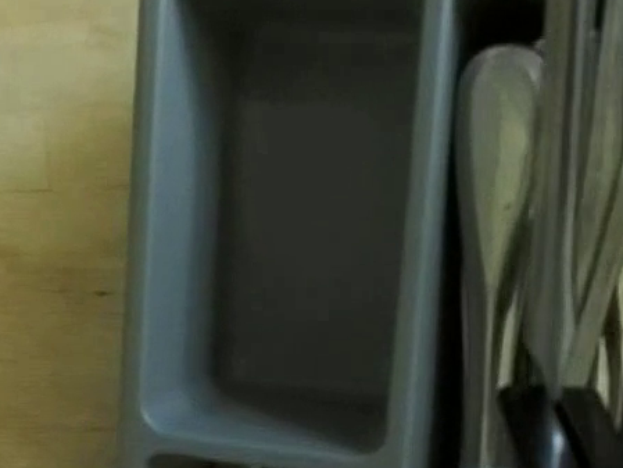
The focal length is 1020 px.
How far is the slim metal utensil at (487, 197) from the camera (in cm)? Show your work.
Actual size ≈ 8.9 cm
Edges: (462, 432), (504, 47)
Apparent size = √((504 - 462)² + (432 - 47)²) = 387 px
Depth = focal length × actual size / apparent size = 1020 × 8.9 / 387 = 23.5 cm
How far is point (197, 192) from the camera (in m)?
0.26
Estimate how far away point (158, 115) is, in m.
0.24
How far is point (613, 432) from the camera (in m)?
0.15
